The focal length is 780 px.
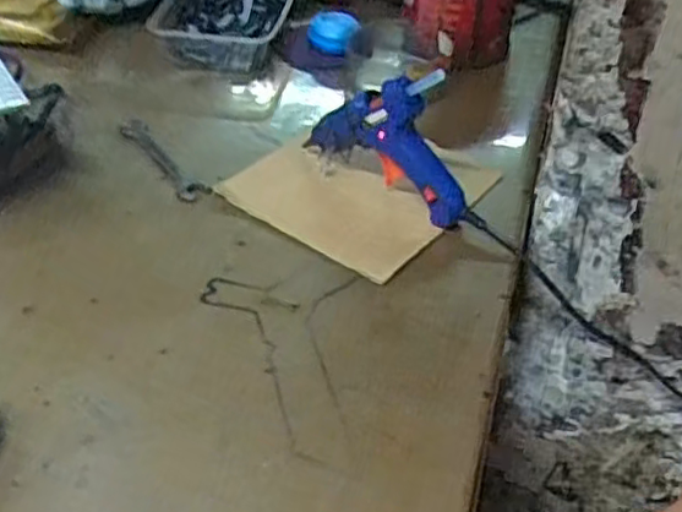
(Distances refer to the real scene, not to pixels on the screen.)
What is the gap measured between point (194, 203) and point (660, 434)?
391 mm

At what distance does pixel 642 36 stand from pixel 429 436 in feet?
0.792

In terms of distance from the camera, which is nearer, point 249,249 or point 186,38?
point 249,249

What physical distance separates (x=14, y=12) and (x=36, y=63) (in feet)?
0.226

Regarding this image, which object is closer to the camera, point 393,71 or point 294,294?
point 294,294

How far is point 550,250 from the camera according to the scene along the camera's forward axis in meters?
0.586

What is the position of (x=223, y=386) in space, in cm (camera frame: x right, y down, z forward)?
(-6.7, 7.5, 45.1)

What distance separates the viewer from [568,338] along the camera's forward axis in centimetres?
57.1

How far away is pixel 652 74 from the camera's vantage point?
409 mm

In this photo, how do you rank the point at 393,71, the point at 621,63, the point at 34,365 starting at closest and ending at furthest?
the point at 621,63, the point at 34,365, the point at 393,71

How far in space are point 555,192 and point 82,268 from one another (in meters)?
0.334

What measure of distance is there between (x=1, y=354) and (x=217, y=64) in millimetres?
366

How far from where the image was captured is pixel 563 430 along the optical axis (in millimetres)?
615

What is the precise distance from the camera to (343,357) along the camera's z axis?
46.8 cm

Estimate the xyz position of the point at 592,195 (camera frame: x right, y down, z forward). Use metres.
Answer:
(0.165, -0.040, 0.507)

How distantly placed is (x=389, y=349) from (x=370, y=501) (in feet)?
0.349

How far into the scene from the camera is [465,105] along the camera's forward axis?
72.9cm

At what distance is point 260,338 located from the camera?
47.8 cm

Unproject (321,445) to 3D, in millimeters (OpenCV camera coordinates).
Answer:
(-10, 101, 420)

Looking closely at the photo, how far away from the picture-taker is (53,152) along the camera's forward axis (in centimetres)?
62.4

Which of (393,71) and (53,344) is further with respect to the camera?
(393,71)

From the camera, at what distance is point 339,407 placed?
441 mm

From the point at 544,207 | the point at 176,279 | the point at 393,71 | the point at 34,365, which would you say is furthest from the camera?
the point at 393,71
